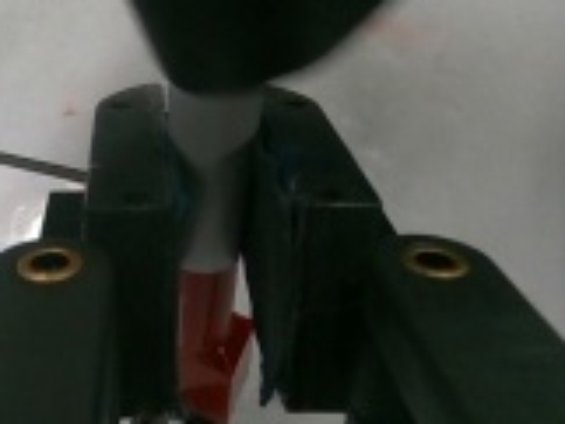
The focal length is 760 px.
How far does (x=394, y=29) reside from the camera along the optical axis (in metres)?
0.236

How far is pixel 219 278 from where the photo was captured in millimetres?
106

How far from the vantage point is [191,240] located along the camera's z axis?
0.333ft

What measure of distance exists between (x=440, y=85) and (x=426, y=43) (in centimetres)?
1.8

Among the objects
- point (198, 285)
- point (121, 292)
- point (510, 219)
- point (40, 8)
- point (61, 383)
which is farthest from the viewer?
point (40, 8)

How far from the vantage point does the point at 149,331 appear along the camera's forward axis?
0.272 feet

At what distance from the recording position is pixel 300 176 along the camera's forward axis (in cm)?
8.7

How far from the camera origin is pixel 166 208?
0.081 meters

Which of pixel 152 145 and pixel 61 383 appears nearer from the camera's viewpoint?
pixel 61 383

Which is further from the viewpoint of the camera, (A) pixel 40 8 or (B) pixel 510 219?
(A) pixel 40 8

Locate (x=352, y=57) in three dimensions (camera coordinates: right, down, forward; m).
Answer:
(0.019, -0.045, 0.226)

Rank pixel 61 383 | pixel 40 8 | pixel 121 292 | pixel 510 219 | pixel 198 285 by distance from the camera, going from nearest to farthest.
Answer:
pixel 61 383, pixel 121 292, pixel 198 285, pixel 510 219, pixel 40 8

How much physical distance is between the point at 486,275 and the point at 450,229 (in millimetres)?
112

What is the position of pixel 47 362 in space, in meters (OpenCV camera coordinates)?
(-0.020, 0.013, 0.061)

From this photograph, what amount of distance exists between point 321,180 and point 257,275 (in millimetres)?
18

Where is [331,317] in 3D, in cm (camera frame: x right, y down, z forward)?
(0.5, 1.2, 8.7)

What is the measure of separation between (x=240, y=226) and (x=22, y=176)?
0.099 m

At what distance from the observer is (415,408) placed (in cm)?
6.9

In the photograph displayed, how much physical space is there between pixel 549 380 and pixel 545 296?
0.121 meters

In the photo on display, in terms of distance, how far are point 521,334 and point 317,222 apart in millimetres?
23

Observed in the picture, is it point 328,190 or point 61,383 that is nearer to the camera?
point 61,383

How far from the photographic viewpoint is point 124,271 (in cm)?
8.1

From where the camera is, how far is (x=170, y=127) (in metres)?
0.095
